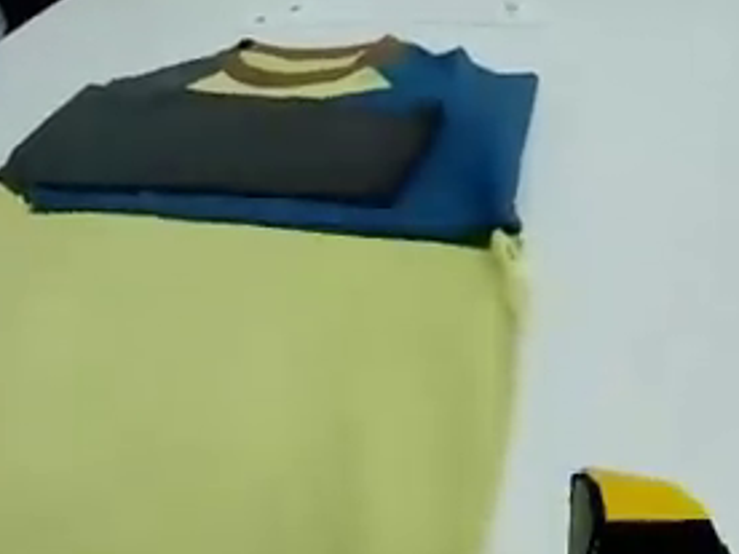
By how much does the camera's distance to the spot at pixel (x=477, y=76) exceed its distance to the spot at pixel (x=6, y=467)? Roughly is fine. 0.15 m
Hey, which is nearer the camera, the spot at pixel (x=172, y=207) or the spot at pixel (x=14, y=389)? the spot at pixel (x=14, y=389)
Can you tell how far the spot at pixel (x=38, y=525) is from the camera? Roughly is fine. 0.17 m
closer one? the spot at pixel (x=469, y=124) / the spot at pixel (x=705, y=212) the spot at pixel (x=705, y=212)
The spot at pixel (x=705, y=212) and the spot at pixel (x=469, y=124): distance? Roughly is fine. 0.14 m
